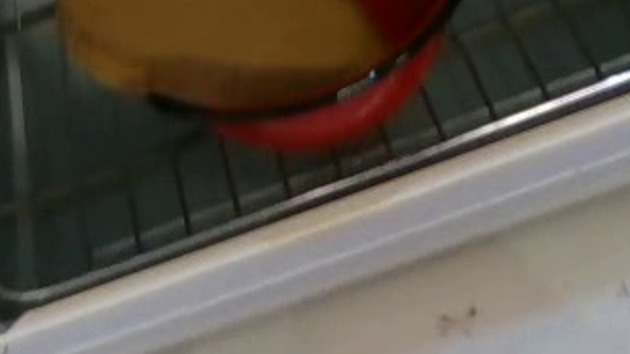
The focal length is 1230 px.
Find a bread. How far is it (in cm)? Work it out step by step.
Location: (219, 29)
Opposite edges: (61, 25), (380, 36)
Size in the image = sqrt((380 - 61)**2 + (36 - 25)**2) = 319 px
True size ~ 13.3 cm
Distance = focal length * true size / size in the image = 1230 * 13.3 / 319 = 51.3 cm
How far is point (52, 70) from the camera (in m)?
0.673
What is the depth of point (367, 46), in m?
0.520
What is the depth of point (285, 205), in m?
0.531
